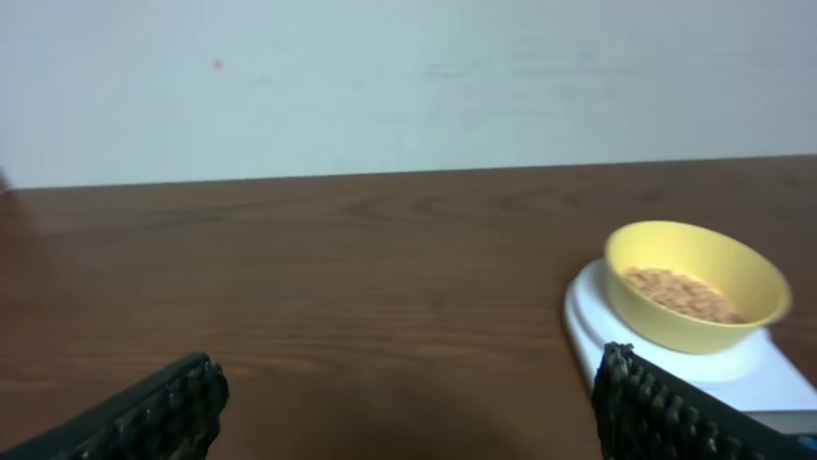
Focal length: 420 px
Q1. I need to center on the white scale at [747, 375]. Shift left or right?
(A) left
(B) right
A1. B

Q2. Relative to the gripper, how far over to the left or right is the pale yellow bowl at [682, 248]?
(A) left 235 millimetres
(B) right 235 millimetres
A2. B

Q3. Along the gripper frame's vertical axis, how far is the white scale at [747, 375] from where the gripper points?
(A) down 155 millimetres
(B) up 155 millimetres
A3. A

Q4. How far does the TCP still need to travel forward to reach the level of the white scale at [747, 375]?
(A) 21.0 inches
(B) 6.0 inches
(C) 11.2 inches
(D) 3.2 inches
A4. B

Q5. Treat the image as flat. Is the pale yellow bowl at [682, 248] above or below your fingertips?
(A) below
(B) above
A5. B

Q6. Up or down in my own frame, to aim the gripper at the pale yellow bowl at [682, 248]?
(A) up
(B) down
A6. B

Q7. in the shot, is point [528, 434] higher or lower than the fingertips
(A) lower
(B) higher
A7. A

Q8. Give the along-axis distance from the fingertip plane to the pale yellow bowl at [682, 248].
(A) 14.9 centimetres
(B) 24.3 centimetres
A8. B

